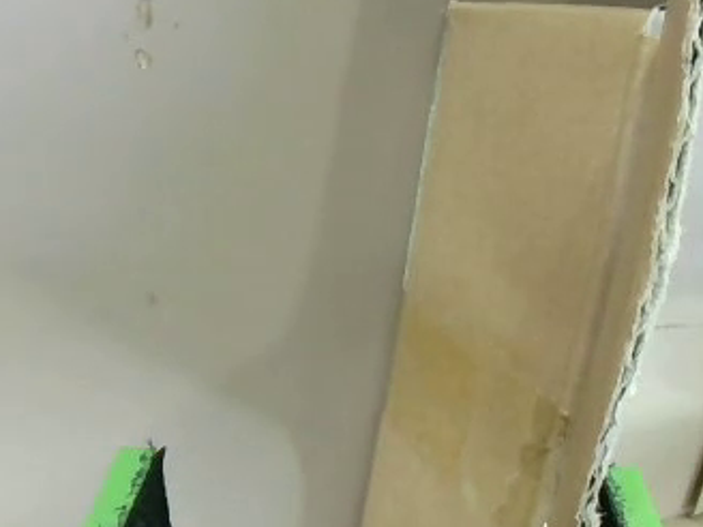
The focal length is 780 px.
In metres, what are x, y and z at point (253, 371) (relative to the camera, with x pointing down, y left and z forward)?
(0.039, 0.035, 0.278)

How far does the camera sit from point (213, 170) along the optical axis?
25.0cm

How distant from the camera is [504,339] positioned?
0.719 ft

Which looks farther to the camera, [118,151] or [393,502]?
[393,502]

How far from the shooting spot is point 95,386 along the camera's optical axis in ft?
0.83

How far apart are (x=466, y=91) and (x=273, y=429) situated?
14.2 centimetres

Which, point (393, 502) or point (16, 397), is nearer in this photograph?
point (16, 397)

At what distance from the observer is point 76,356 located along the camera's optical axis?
24.7 cm

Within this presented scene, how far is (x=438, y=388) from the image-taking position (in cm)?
25.8

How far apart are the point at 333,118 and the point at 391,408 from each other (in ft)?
0.37

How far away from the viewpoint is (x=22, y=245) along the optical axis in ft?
0.76

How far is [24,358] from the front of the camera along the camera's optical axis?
0.24 meters

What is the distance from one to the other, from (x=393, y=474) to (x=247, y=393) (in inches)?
2.55

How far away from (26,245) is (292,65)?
0.341ft

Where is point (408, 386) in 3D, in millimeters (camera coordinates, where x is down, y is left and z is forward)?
(45, -21, 282)

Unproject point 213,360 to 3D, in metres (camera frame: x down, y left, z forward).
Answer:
(0.034, 0.049, 0.269)

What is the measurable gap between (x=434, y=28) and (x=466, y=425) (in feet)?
0.45

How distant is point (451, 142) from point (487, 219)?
4.0 cm

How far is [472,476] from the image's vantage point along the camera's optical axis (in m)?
0.23

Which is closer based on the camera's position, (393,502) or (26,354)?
(26,354)

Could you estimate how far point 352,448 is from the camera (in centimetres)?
30.7
